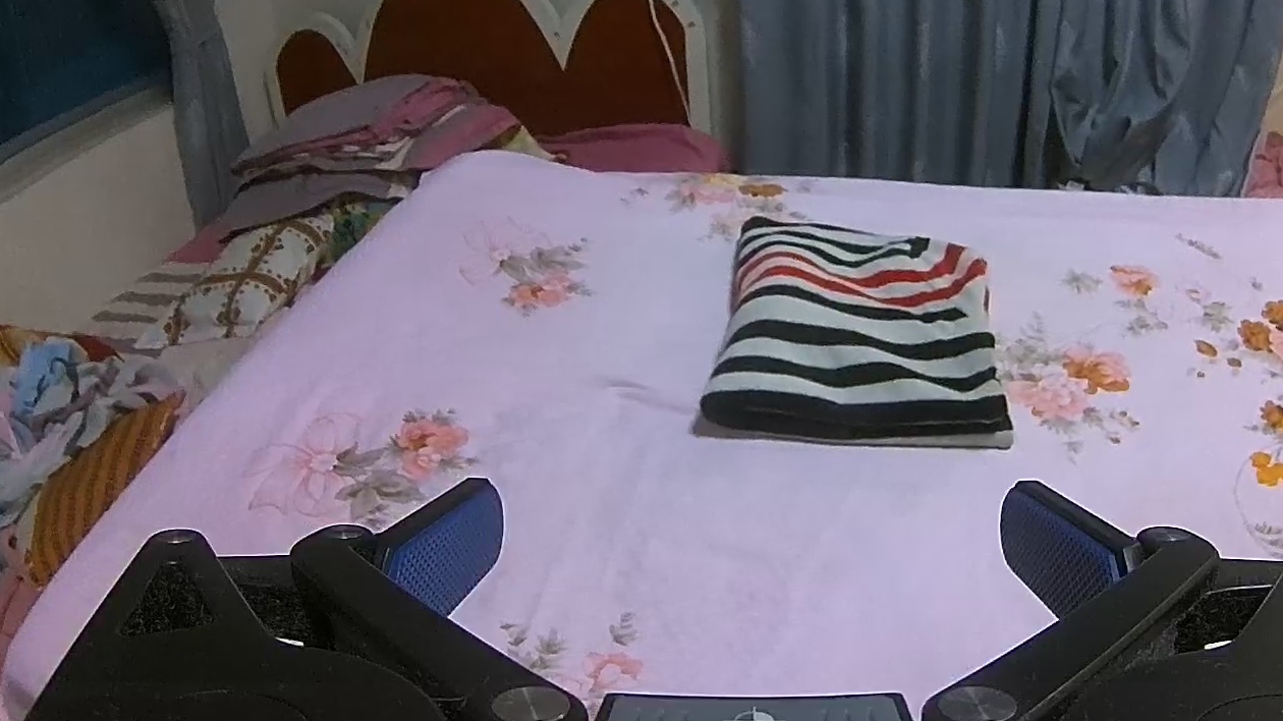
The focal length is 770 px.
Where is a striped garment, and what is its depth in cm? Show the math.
Location: (857, 327)
Edge pixels: (727, 323), (996, 354)
Size in pixels = sqrt((996 - 727)**2 + (354 - 323)**2) = 271 px
Actual size ~ 20.3 cm
Depth = focal length * actual size / size in pixels = 770 * 20.3 / 271 = 57.7 cm
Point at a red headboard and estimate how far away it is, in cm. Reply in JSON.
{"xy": [511, 37], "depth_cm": 185.4}
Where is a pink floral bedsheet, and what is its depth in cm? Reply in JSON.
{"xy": [603, 496], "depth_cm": 45.9}
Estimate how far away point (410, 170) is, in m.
1.391
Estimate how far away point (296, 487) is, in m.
0.446
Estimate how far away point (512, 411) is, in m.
0.529
